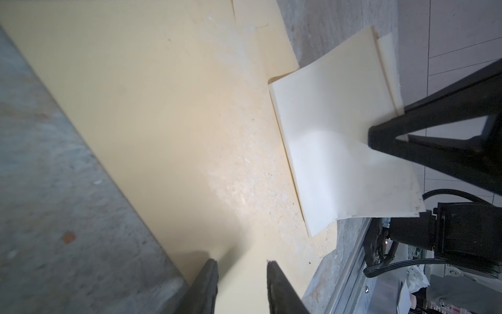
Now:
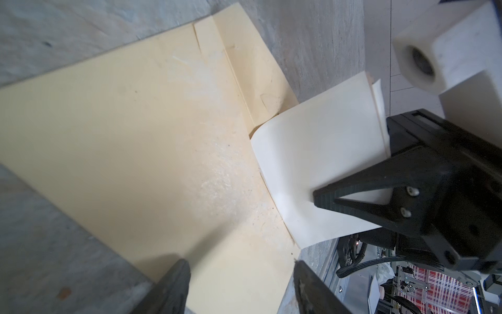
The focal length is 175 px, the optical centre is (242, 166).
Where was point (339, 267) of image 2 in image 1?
[365, 265]
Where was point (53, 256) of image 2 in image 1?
[57, 196]
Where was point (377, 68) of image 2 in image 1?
[412, 50]
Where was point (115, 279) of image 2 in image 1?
[122, 232]
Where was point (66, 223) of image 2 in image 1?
[70, 161]
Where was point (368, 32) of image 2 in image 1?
[403, 9]
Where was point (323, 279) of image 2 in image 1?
[347, 275]
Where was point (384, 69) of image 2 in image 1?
[422, 50]
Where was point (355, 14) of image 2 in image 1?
out of view
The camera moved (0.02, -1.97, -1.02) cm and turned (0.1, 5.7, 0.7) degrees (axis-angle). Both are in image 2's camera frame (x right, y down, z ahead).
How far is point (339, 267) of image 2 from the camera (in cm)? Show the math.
Match in image 1: (365, 265)
Lens distortion: small, but non-square pixels can throw off triangulation
Estimated depth ~ 31.8 cm
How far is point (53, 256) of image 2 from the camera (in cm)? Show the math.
Match in image 1: (57, 196)
Lens distortion: small, but non-square pixels can throw off triangulation
Estimated depth ~ 6.1 cm
